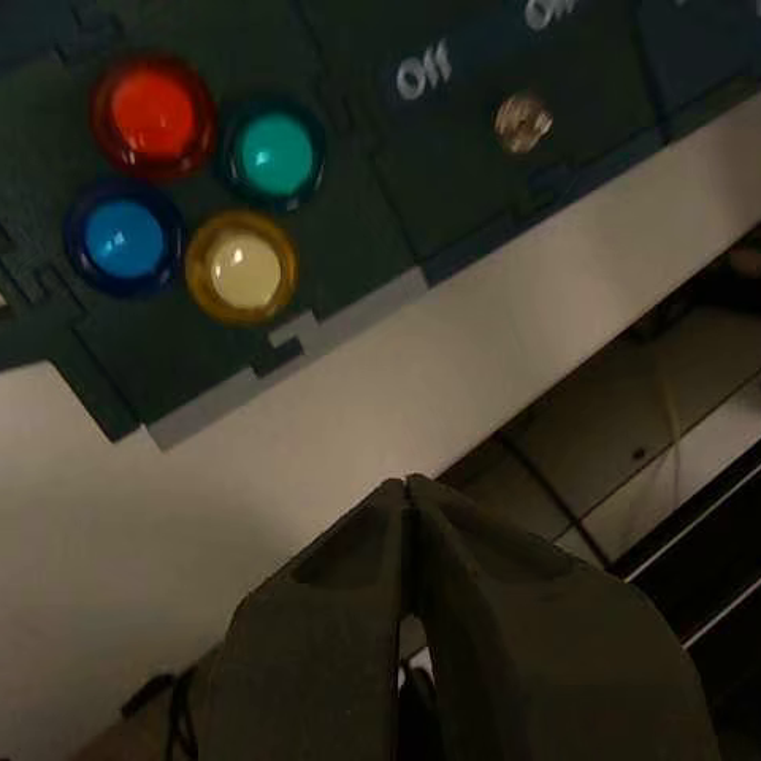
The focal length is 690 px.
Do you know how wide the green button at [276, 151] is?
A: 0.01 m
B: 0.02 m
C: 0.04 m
B
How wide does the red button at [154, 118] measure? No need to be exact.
0.03 m
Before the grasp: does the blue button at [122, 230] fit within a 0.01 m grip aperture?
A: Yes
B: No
B
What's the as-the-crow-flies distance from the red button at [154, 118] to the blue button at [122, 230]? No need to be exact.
0.03 m
